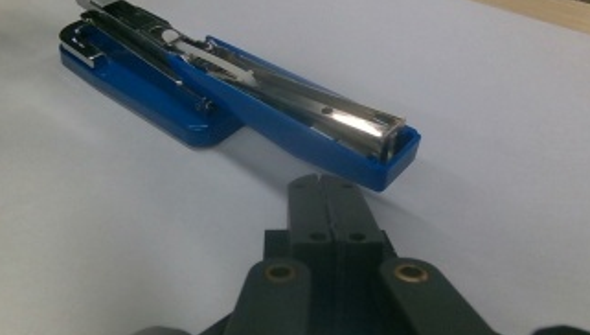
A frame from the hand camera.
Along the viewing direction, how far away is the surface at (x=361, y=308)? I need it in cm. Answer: 7.4 centimeters from the camera.
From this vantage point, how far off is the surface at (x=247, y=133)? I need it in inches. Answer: Somewhere near 7.4 inches.
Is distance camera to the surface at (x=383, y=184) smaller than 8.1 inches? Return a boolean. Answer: true
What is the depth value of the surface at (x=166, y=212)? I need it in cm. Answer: Somewhere near 15.6 centimeters.
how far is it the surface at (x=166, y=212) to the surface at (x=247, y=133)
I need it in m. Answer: It comes to 0.054 meters.
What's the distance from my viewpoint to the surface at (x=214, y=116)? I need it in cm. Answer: Looks like 18.0 centimeters.
